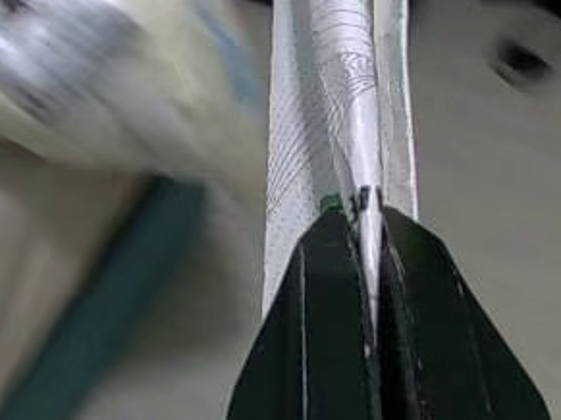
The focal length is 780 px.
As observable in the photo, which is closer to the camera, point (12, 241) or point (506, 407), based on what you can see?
point (506, 407)

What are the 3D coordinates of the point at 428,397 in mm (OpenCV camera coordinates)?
(14, 17, 75)

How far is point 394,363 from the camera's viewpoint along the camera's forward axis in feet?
0.268

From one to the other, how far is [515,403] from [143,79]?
469 mm

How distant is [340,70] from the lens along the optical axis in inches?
4.63

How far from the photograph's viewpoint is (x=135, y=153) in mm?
548

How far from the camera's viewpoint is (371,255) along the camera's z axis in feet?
0.315

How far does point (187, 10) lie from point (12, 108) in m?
0.142

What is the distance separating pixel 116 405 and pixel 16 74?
576 millimetres

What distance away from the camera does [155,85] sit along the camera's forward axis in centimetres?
52.4

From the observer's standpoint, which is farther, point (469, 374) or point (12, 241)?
point (12, 241)

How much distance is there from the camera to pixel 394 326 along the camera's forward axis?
84 mm

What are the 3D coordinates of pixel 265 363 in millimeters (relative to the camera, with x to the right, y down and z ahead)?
(-2, 15, 81)

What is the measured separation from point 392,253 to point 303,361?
0.065 feet

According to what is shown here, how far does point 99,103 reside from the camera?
0.511 meters

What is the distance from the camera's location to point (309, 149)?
0.128m

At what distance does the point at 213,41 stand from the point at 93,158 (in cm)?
12.1

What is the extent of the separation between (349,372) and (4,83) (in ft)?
1.507

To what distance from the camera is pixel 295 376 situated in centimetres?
7.8

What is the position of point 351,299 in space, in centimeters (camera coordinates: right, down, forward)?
(0.8, 0.9, 8.6)
